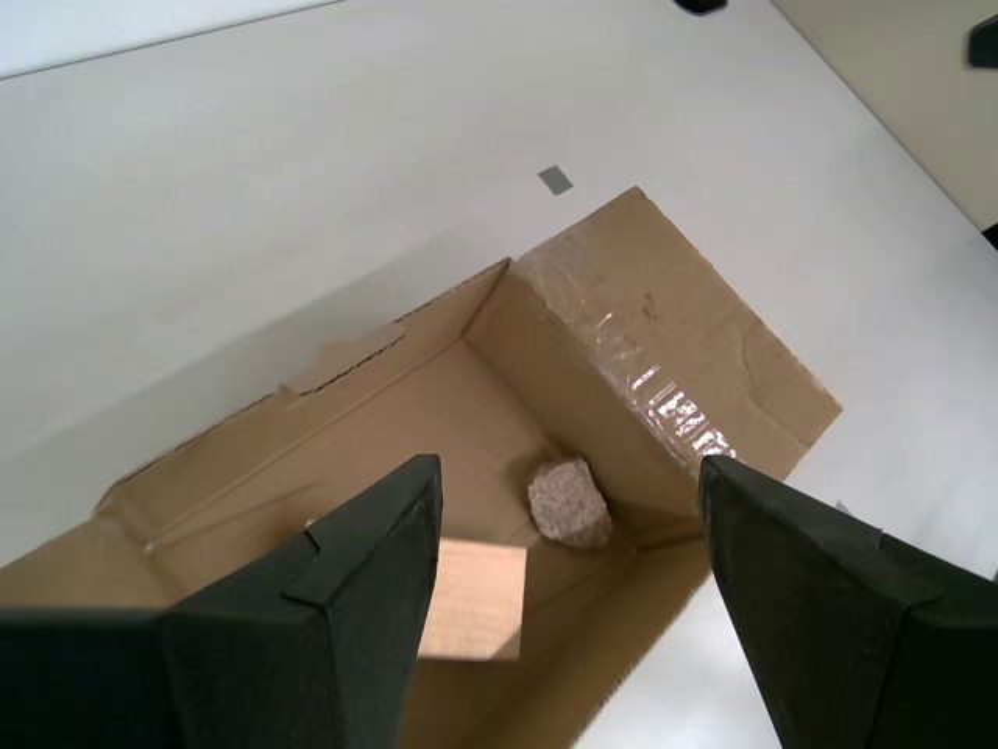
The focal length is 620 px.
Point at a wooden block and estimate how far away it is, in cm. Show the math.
Pixel: (476, 607)
Endpoints: (468, 658), (479, 543)
Apparent size = sqrt((479 - 468)^2 + (658 - 543)^2) = 116 px
True size ≈ 5.7 cm
Distance = focal length * true size / apparent size = 620 * 5.7 / 116 = 30.5 cm
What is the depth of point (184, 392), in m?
0.35
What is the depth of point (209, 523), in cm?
32.7
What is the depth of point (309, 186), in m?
0.43
